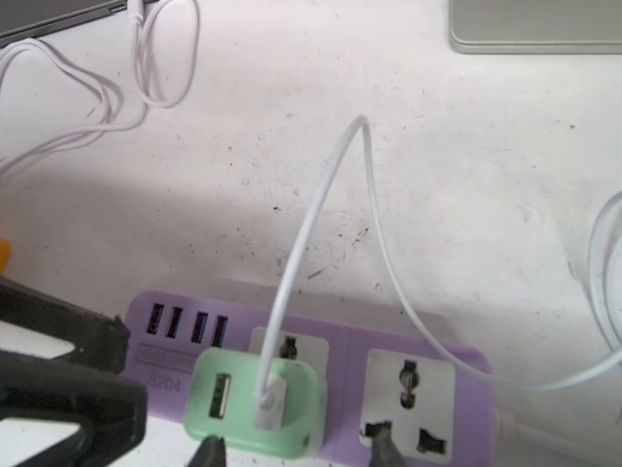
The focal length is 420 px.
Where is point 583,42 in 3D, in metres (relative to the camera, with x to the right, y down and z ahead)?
(0.153, -0.101, 0.242)

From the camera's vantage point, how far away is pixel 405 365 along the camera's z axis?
17.1 cm

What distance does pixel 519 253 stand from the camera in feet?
0.697

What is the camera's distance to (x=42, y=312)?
12.2 cm

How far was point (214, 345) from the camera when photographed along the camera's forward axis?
0.182 meters

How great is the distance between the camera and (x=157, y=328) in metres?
0.186

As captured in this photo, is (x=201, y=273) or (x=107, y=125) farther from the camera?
(x=107, y=125)

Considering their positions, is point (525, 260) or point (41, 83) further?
point (41, 83)

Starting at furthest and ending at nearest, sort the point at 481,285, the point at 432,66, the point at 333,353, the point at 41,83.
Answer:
the point at 41,83 → the point at 432,66 → the point at 481,285 → the point at 333,353

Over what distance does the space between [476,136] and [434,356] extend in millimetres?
125

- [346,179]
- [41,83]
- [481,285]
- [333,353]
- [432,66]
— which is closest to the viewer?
[333,353]

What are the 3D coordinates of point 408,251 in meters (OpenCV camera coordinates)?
(0.049, 0.008, 0.219)

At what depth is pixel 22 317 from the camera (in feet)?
0.390

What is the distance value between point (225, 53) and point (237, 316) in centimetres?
17.7

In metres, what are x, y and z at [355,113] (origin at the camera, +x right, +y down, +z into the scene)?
(0.026, -0.068, 0.251)

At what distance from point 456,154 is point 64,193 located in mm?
235

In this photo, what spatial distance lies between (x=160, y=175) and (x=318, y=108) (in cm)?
10.4

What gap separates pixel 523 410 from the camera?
0.618 ft

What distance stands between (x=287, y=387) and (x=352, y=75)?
192 mm

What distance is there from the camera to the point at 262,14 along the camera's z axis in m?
0.287

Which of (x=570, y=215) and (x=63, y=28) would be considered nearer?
(x=570, y=215)

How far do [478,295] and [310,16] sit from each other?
19.8cm

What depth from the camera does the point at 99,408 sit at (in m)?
0.098
